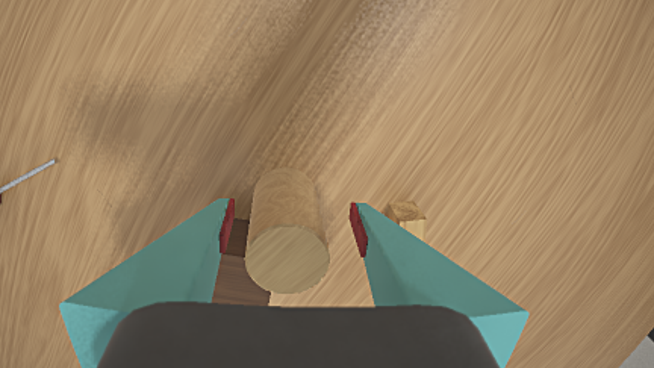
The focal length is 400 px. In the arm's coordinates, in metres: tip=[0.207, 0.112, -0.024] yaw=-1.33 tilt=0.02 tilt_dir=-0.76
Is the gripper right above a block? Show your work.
Block: pixel (409, 218)
Where the gripper would land: (288, 161)
Offset right in the image ≈ 0.069 m
Offset up in the image ≈ -0.024 m
Image right, in the arm's axes = (cos(yaw), sin(yaw)) = (cos(-1.33), sin(-1.33)) = (0.238, -0.971)
Image up, in the arm's axes = (-sin(yaw), cos(yaw)) = (0.971, 0.238)
Move = offset right × image right + offset up × image up = 0.069 × (0.238, -0.971) + (-0.024) × (0.971, 0.238) = (-0.007, -0.073) m
Goal = tip + move = (0.207, 0.112) + (-0.007, -0.073) = (0.200, 0.039) m
Length of the move = √((-0.007)² + (-0.073)²) = 0.073 m
Lined up (within 0.02 m)? 0.073 ≥ 0.02, so no
